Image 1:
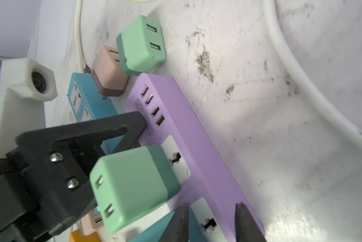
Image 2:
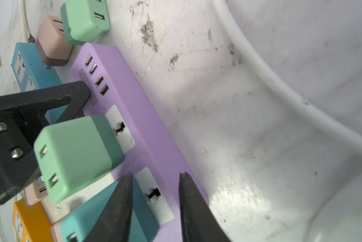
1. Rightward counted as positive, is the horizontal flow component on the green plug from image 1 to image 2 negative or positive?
negative
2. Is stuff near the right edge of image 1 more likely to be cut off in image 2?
no
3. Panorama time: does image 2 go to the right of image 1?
yes
